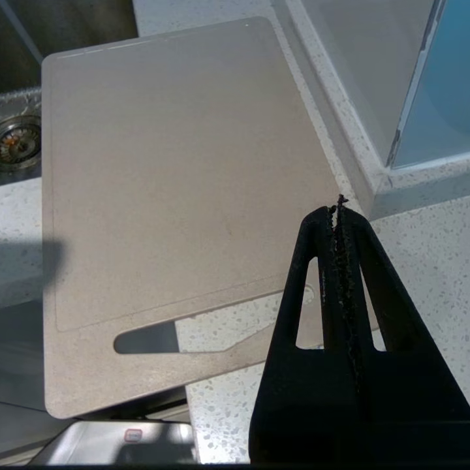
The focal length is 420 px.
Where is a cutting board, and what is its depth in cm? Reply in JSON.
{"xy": [189, 175], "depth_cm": 37.2}
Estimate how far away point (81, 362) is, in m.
0.29
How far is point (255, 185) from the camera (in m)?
0.37
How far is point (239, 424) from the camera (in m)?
0.28
